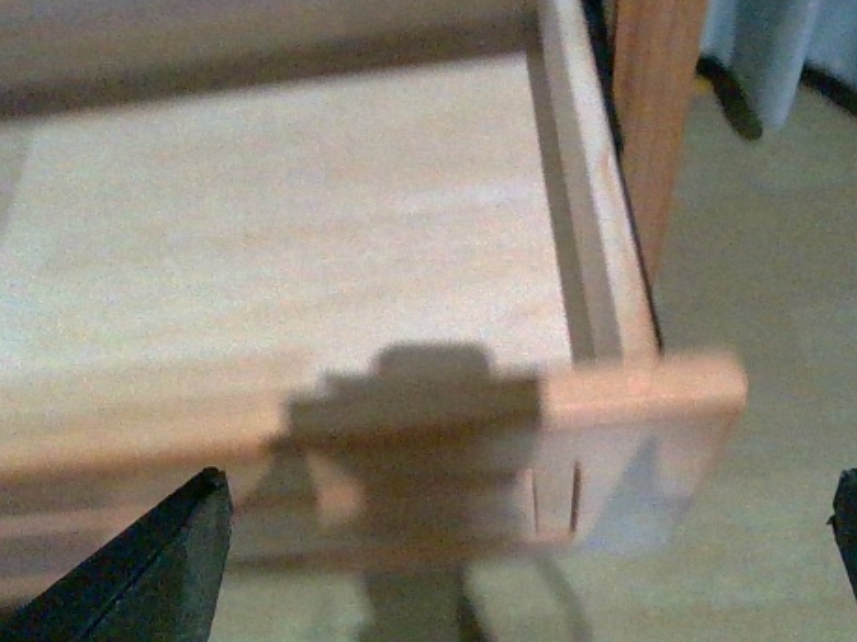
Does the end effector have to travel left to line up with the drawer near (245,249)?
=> yes
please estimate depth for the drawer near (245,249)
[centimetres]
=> 36 centimetres
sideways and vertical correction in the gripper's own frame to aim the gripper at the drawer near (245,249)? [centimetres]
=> 12 centimetres left; 7 centimetres down
